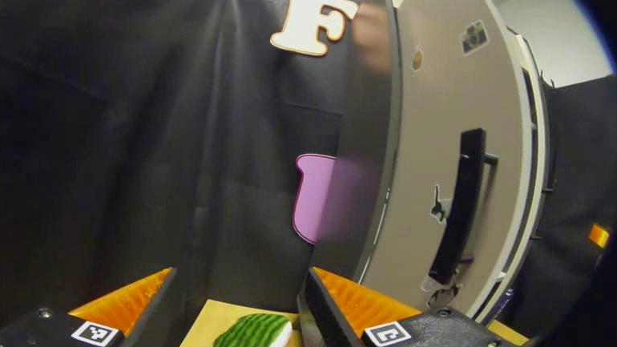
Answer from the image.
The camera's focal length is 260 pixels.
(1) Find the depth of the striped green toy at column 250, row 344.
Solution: 41.0 cm.
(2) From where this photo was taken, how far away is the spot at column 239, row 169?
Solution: 71.8 cm.
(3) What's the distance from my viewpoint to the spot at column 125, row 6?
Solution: 23.1 cm.
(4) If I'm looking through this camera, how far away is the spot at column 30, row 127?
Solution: 14.4 cm.
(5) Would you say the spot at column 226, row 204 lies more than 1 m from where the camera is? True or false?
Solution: False.
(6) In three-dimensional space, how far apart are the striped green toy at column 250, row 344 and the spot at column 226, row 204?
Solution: 45.6 cm.
